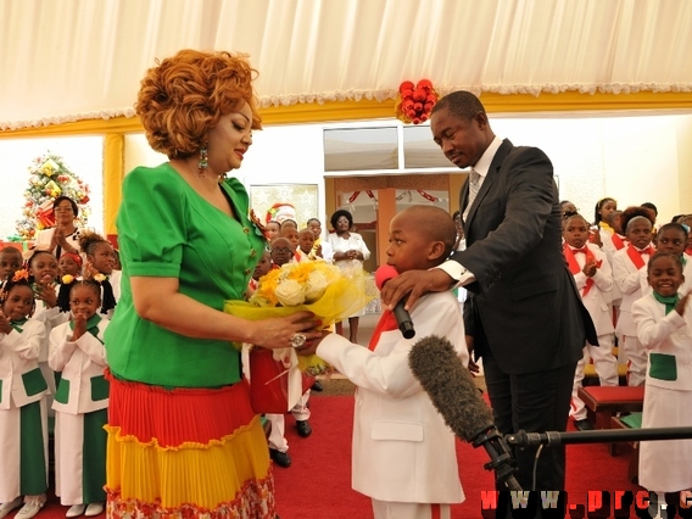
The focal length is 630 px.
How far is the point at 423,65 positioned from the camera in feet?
24.3

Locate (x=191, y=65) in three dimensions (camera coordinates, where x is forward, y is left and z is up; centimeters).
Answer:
(164, 40, 51)

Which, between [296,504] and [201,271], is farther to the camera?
[296,504]

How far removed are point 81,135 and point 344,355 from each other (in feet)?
22.2

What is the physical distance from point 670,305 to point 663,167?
6.71 m

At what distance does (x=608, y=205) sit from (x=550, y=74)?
1775mm

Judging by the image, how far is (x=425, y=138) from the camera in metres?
11.5

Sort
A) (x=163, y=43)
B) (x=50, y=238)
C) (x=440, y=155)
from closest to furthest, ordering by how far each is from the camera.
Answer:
1. (x=50, y=238)
2. (x=163, y=43)
3. (x=440, y=155)

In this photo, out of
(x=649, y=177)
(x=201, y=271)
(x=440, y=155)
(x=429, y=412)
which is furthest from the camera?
(x=440, y=155)

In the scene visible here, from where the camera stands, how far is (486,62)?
7.38 meters

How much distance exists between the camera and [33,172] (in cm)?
794

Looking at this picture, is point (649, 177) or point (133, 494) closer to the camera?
point (133, 494)

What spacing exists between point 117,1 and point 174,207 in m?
6.33

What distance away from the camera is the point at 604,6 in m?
7.02

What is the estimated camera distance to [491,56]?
24.1 feet

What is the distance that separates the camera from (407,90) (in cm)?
729

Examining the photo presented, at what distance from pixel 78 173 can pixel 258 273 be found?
5.49m

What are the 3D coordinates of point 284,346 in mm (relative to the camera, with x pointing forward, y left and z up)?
(1636, 160, -227)

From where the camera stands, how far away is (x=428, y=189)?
39.9 feet

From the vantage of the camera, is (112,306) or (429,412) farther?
(112,306)

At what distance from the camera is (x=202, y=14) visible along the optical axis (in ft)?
22.7

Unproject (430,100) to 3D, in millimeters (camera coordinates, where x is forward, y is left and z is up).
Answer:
(7209, -966, 1815)

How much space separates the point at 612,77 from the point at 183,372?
7.25 m
